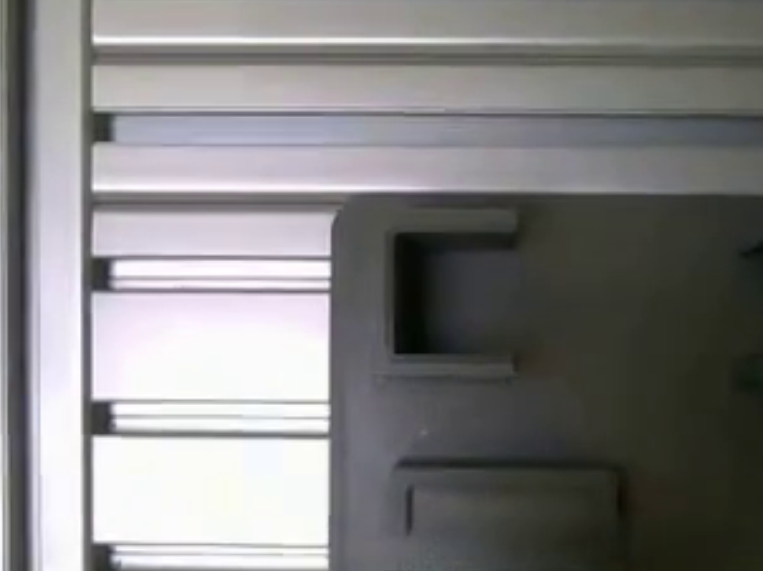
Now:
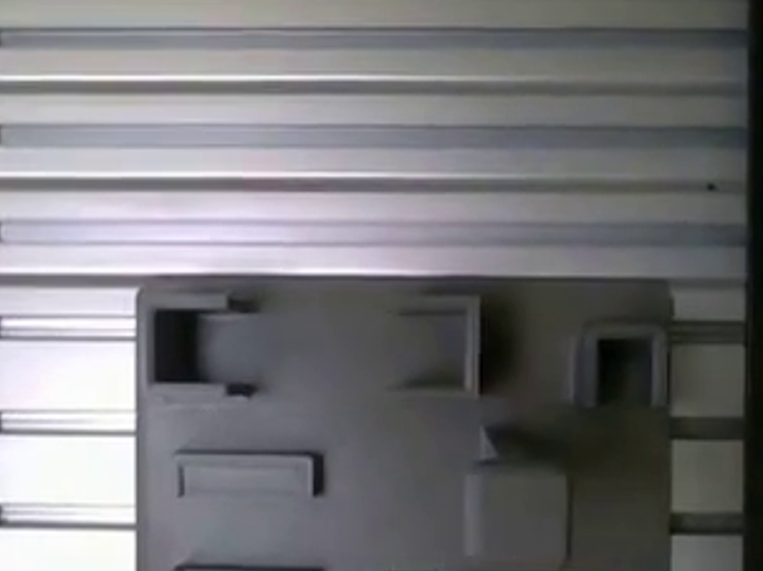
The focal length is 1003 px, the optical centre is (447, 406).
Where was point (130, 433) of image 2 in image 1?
[316, 434]
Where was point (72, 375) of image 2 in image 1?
[224, 347]
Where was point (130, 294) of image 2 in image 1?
[321, 222]
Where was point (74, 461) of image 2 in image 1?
[227, 474]
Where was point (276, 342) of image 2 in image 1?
[545, 295]
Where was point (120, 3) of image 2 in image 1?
out of view
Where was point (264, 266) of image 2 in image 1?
[521, 181]
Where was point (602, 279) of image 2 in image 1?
out of view
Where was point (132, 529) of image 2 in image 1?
out of view
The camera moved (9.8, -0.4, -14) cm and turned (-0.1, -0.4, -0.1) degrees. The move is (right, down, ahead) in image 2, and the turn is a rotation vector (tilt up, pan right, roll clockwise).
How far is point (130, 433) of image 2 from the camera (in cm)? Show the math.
In image 1: (316, 434)
Lens distortion: small
Corrected for the turn = (316, 434) rotated by (0.1, 0.4, 0.1) degrees = (323, 432)
Parallax in x = 323 − 130 = 193 px
Pixels from centre = 323 − 447 = -124 px
Depth = (focal length × move right − pixels from centre × move ahead) / parallax = (1003 × 9.8 − (-124) × (-14)) / 193 = (9829.4 − 1736) / 193 = 8093.4 / 193 = 41.9 cm
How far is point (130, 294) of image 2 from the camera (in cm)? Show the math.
In image 1: (321, 222)
Lens distortion: small
Corrected for the turn = (321, 222) rotated by (0.1, 0.4, 0.1) degrees = (328, 220)
Parallax in x = 328 − 130 = 198 px
Pixels from centre = 328 − 447 = -119 px
Depth = (focal length × move right − pixels from centre × move ahead) / parallax = (1003 × 9.8 − (-119) × (-14)) / 198 = (9829.4 − 1666) / 198 = 8163.4 / 198 = 41.2 cm
